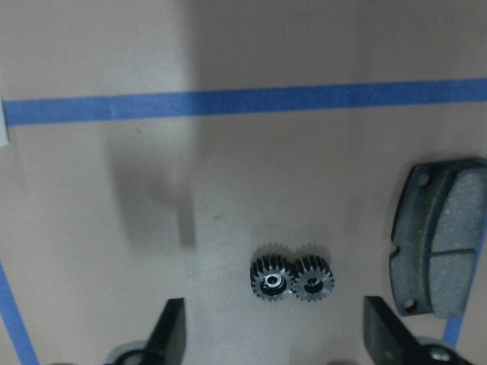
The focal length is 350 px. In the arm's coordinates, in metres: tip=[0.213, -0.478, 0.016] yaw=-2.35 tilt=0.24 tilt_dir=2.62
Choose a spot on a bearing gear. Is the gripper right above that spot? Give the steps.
Bearing gear: pixel (272, 290)
Going straight down, the gripper lands at: (268, 287)
Error right in the picture ≈ 0.002 m
Error up in the picture ≈ -0.002 m
Picture right, in the arm's axes = (cos(yaw), sin(yaw)) = (cos(-2.35), sin(-2.35)) = (-0.703, -0.711)
Picture up, in the arm's axes = (-sin(yaw), cos(yaw)) = (0.711, -0.703)
Move = error right · picture right + error up · picture up = 0.002 · (-0.703, -0.711) + (-0.002) · (0.711, -0.703) = (-0.003, 0.000) m
Target = tip + move = (0.213, -0.478) + (-0.003, 0.000) = (0.210, -0.478) m
Distance to move = √((-0.003)² + 0.000²) = 0.003 m
Lined up (within 0.02 m)? 0.003 < 0.02, so yes
